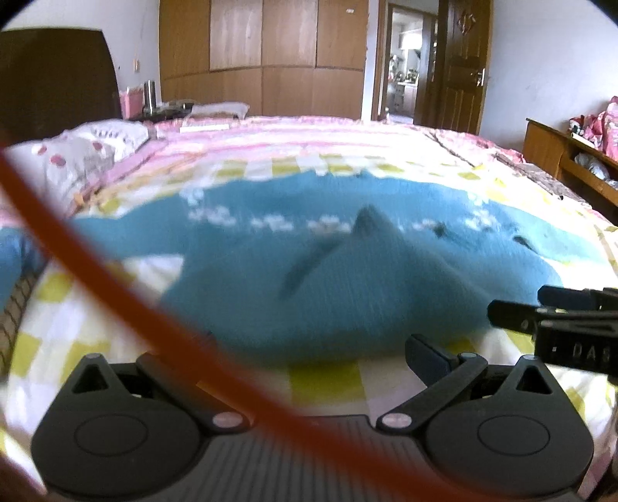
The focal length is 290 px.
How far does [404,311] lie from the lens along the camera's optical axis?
196 mm

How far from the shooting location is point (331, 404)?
0.19m

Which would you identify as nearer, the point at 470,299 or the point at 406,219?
the point at 470,299

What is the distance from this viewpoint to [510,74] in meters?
1.59

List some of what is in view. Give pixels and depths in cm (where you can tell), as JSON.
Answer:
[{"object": "wooden cabinet", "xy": [568, 154]}, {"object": "blue knitted sweater", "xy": [347, 285], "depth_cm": 20.1}, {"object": "orange cable", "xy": [115, 304]}]

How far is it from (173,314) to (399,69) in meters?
6.48

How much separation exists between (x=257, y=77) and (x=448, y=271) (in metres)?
2.33

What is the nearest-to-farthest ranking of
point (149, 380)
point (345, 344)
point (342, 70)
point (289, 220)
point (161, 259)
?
point (149, 380) → point (345, 344) → point (161, 259) → point (289, 220) → point (342, 70)

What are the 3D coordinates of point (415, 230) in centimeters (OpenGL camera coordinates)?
(14.0, 5.2, -37.2)

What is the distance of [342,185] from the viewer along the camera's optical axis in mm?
470

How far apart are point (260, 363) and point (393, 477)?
0.610ft

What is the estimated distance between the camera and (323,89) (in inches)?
79.95

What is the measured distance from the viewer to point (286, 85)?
1.97 m

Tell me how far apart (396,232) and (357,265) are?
0.05m

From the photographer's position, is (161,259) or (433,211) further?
(433,211)

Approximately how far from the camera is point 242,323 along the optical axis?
20.5 cm

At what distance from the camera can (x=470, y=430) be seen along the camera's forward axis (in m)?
0.05

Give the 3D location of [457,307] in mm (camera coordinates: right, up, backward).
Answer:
(112, -30, -201)
